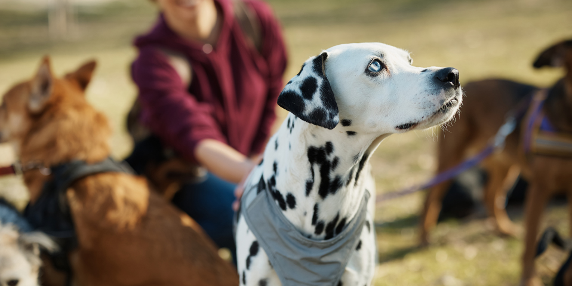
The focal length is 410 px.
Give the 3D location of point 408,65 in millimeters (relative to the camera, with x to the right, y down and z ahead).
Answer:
(538, -338, 1812)

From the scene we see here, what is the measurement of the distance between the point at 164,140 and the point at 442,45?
10.8 meters

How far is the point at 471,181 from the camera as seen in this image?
5.02 metres

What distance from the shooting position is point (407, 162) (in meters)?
6.17

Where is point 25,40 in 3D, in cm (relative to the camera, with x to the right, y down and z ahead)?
(-932, -367, 1477)

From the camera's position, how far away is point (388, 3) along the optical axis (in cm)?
1919

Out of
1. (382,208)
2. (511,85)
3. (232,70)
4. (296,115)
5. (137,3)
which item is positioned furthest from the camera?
(137,3)

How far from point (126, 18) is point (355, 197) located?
19.3 metres

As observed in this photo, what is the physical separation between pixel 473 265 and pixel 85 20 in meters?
19.2

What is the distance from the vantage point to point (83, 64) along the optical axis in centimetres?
309

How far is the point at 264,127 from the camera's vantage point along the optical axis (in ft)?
11.4

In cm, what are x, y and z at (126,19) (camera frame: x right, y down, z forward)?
(-716, -556, 1860)

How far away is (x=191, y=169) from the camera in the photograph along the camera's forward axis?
315 cm

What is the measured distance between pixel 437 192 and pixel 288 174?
3012 mm

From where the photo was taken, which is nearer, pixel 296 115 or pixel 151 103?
pixel 296 115

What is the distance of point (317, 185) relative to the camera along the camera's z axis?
6.13 ft

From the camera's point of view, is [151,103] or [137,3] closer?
[151,103]

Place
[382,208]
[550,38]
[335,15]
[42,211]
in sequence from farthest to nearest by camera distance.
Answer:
[335,15]
[550,38]
[382,208]
[42,211]

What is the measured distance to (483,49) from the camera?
450 inches

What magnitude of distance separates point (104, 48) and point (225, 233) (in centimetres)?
1250

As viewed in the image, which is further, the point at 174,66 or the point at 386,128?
the point at 174,66

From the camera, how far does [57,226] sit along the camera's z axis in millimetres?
2570

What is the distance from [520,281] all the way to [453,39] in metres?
10.6
